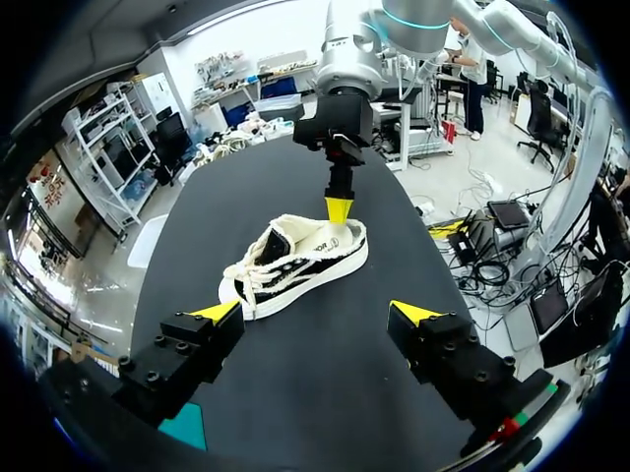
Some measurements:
Tell me the distance between the camera and the point at x=430, y=100. Measure in feet. Format: JSON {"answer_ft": 4.6}
Report the depth difference of the point at x=449, y=164 with respect to the point at x=275, y=230. Measure in feet. Format: JSON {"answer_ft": 4.4}
What's the difference between how far the point at x=257, y=64 is and how far the point at x=432, y=336 is from the camera? Measure in feet. Format: JSON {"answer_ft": 10.1}
whats closer to the camera the point at x=175, y=137 or the point at x=370, y=93
Format: JSON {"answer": "point at x=370, y=93"}
Determine the distance from the point at x=275, y=230 to the point at x=370, y=93. Measure in feet. Format: JSON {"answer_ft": 0.8}
